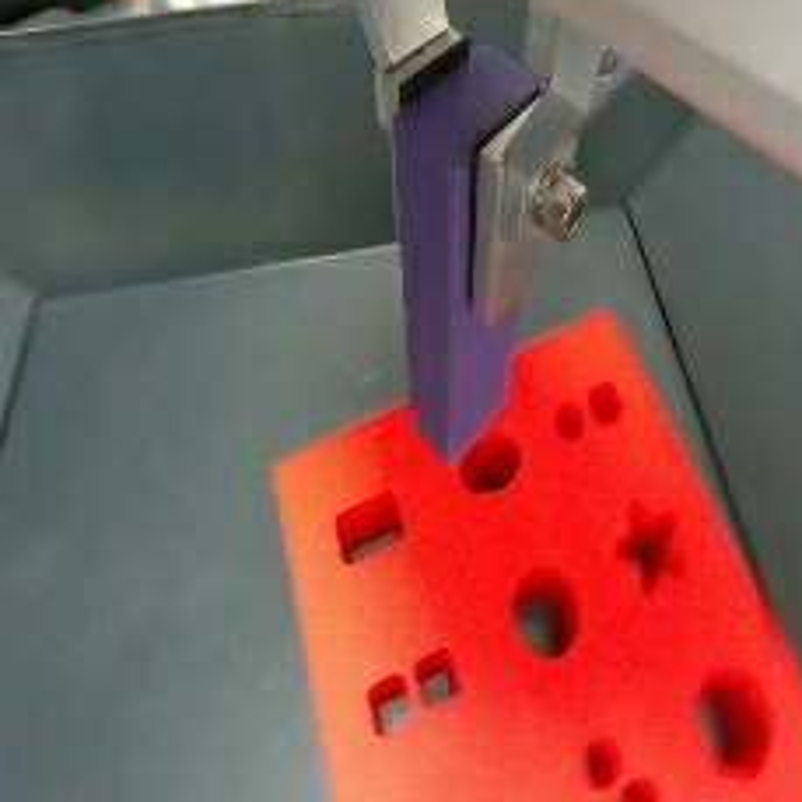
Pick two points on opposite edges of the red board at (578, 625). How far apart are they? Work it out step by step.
Physical size ≈ 22.9 cm
Edges: (323, 742), (737, 553)
Apparent size = √((737 − 323)² + (742 − 553)²) = 455 px
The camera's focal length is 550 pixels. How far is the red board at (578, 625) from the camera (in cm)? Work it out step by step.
Depth = focal length × physical size / apparent size = 550 × 22.9 / 455 = 27.7 cm
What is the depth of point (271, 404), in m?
0.40
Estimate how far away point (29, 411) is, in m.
0.39
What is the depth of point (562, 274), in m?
0.44
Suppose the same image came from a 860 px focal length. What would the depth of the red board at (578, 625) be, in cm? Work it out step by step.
Depth = focal length × physical size / apparent size = 860 × 22.9 / 455 = 43.3 cm
